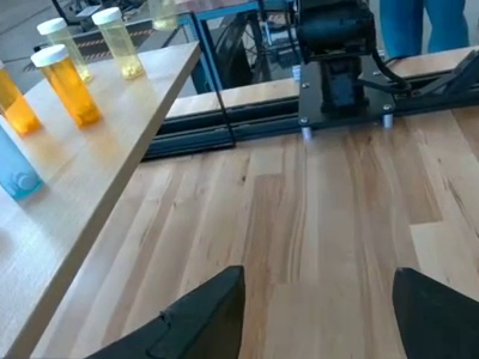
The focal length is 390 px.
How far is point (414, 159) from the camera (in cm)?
44.3
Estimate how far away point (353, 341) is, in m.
0.295
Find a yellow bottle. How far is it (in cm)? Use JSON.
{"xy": [50, 59], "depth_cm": 29.5}
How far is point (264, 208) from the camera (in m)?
0.433
